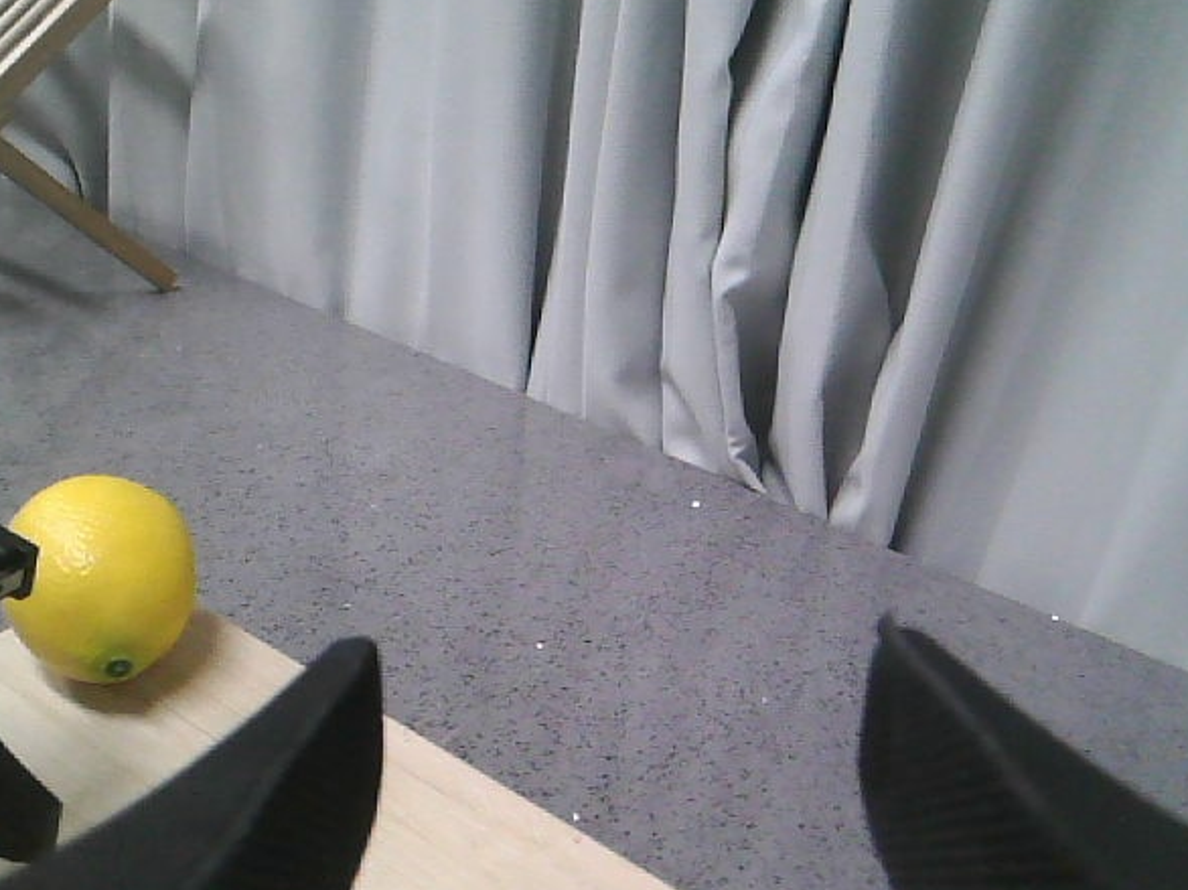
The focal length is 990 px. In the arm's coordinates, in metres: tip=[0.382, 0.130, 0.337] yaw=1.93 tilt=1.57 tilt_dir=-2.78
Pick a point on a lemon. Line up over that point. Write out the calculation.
Lemon: pixel (114, 590)
Where the gripper would land: below the image
Error right in the image ≈ -0.165 m
Error up in the image ≈ 0.209 m
Image right, in the arm's axes = (cos(yaw), sin(yaw)) = (cos(1.93), sin(1.93)) = (-0.352, 0.936)
Image up, in the arm's axes = (-sin(yaw), cos(yaw)) = (-0.936, -0.352)
Move = error right × image right + error up × image up = -0.165 × (-0.352, 0.936) + 0.209 × (-0.936, -0.352) = (-0.138, -0.228) m
Goal = tip + move = (0.382, 0.130) + (-0.138, -0.228) = (0.244, -0.098) m
Length of the move = √((-0.138)² + (-0.228)²) = 0.267 m
Lined up already (within 0.02 m)? 0.267 ≥ 0.02, so no
